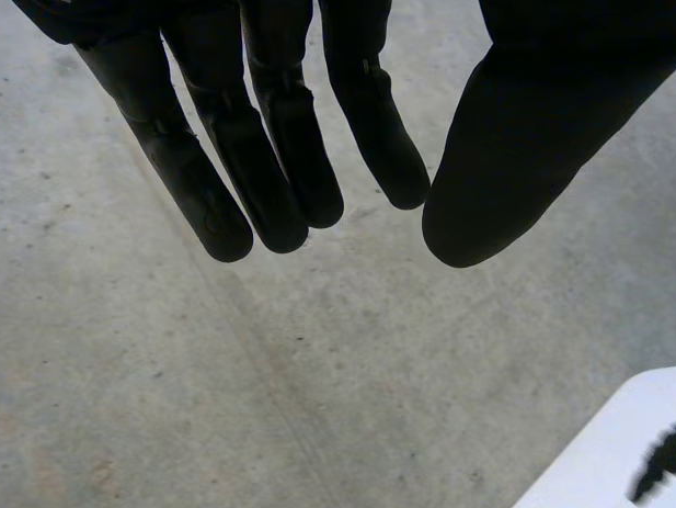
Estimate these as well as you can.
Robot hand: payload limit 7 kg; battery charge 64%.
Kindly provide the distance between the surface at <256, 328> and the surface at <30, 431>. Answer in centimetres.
32.6 cm.
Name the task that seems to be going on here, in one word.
Reaching
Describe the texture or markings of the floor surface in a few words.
Mottled, with small dark specks
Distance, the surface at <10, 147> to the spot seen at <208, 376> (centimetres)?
47.8 cm.
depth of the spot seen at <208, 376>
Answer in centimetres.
64.5 cm.
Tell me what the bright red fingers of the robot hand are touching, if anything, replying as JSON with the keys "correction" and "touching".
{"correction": "The fingers are black, not bright red.", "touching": null}
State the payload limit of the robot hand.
The robot hand's payload limit is 7 kg.
